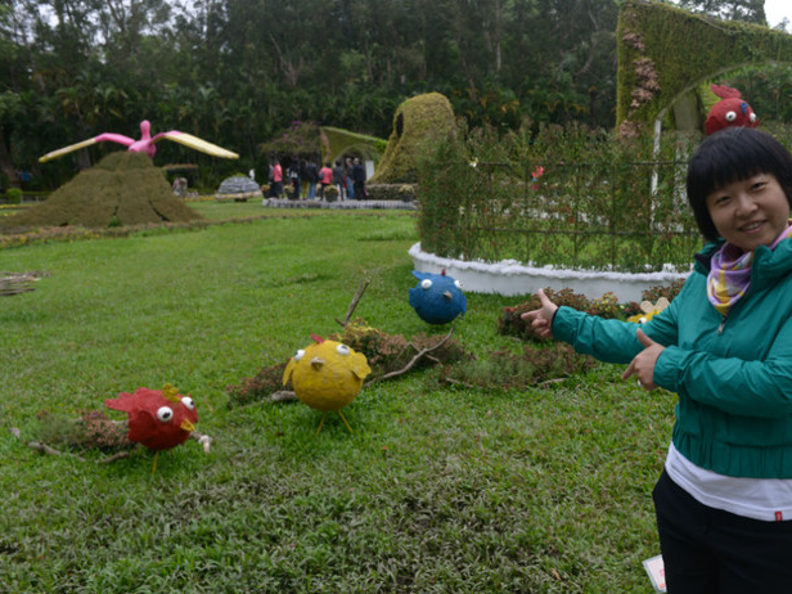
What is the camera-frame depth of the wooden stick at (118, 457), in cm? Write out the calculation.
Edge pixels: (98, 462), (133, 450)
Actual span across the view: about 23.7 cm
Apparent span = sqrt((133 - 98)^2 + (462 - 450)^2) = 37 px
Focal length: about 610 px
Depth = focal length * actual span / apparent span = 610 * 23.7 / 37 = 390.7 cm
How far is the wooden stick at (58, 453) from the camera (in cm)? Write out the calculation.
Edge pixels: (27, 442), (82, 461)
Actual span across the view: about 39.5 cm
Apparent span = sqrt((82 - 27)^2 + (461 - 442)^2) = 58 px
Depth = focal length * actual span / apparent span = 610 * 39.5 / 58 = 415.4 cm
